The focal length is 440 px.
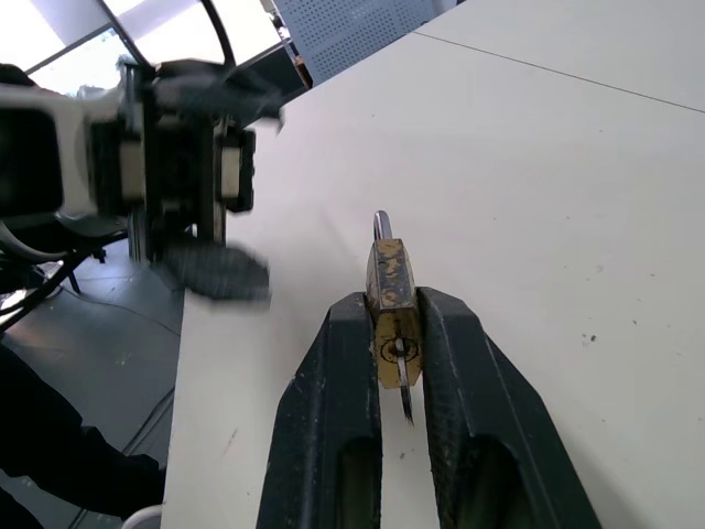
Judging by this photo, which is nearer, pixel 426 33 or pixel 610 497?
pixel 610 497

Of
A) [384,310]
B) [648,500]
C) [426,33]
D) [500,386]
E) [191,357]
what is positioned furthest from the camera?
[426,33]

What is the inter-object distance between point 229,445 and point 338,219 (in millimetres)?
189

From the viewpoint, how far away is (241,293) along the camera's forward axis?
0.146 metres

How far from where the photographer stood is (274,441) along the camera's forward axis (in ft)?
0.205

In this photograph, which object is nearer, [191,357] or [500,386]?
[500,386]

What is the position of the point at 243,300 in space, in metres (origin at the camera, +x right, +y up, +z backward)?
(-0.036, -0.013, -0.145)

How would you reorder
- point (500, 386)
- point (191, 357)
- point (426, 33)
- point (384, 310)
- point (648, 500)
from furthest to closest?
point (426, 33), point (191, 357), point (648, 500), point (384, 310), point (500, 386)

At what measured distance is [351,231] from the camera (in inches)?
13.24

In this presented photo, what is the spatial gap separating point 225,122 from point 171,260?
0.188 feet

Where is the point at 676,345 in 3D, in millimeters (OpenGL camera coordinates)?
(134, -34, -176)

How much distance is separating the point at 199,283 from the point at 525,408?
12.0 cm

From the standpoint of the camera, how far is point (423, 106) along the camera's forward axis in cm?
43.0

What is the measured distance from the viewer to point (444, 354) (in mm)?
72

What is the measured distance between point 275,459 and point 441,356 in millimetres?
31

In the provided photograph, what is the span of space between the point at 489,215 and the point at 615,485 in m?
0.167

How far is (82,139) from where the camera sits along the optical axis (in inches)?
6.12

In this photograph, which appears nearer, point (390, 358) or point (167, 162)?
point (390, 358)

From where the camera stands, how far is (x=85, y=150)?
15.6 cm

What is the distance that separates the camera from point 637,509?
146mm

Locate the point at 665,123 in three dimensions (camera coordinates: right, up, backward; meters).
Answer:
(0.194, 0.086, -0.264)

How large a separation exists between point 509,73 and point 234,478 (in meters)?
0.393

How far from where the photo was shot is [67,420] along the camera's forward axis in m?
0.859
